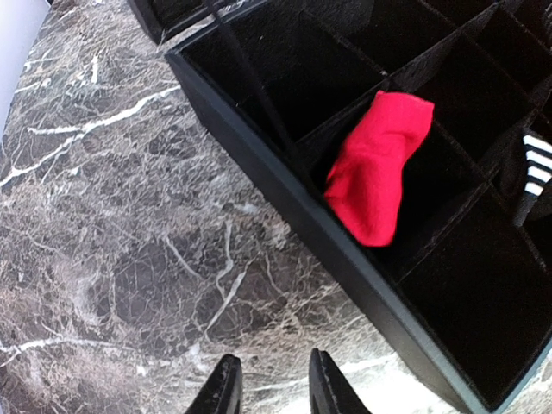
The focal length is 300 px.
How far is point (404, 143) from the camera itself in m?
0.138

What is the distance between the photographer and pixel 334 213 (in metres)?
0.112

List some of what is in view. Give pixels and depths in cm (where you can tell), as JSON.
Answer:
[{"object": "black divided box", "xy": [302, 216]}, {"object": "red sock", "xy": [379, 164], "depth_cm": 13.7}]

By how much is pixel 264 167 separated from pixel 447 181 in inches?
4.30

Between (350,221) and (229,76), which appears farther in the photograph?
(229,76)

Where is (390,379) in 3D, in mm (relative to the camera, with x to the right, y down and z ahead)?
(78, 109, 156)

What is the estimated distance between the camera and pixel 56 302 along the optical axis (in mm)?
182

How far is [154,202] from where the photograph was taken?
19.5 centimetres

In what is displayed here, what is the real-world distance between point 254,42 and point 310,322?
0.176 m

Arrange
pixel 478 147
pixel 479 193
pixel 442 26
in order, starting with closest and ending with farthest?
pixel 479 193 → pixel 442 26 → pixel 478 147

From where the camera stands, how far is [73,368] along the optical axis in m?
0.169

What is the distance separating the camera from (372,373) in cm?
15.9

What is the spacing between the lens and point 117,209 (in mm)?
196

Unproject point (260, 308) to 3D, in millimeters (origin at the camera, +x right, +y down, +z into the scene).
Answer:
(-5, 61, 174)

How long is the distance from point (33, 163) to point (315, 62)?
0.261m

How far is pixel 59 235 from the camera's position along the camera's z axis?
19.5cm

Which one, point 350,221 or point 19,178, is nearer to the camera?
point 350,221

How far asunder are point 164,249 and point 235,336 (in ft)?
0.240
